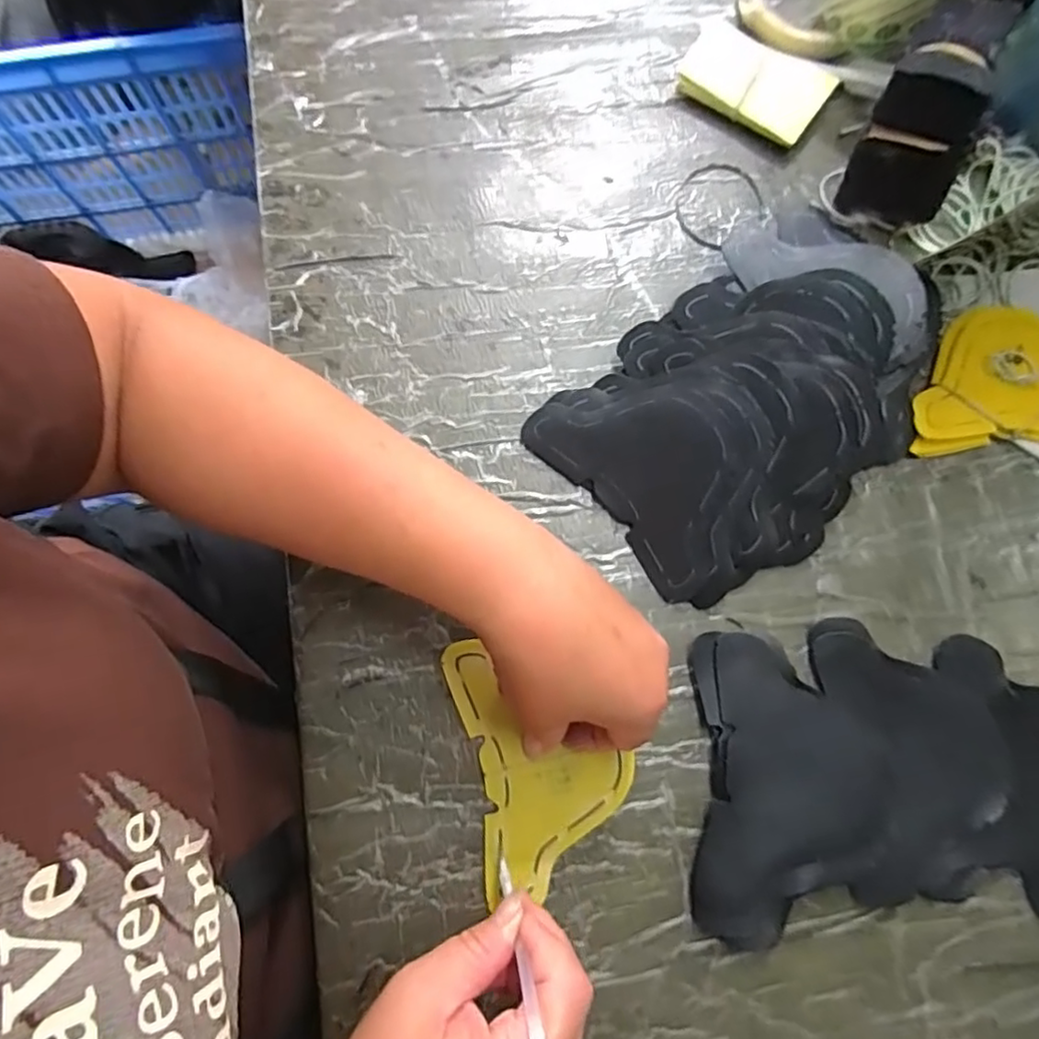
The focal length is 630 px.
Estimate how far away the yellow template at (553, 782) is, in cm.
33.5
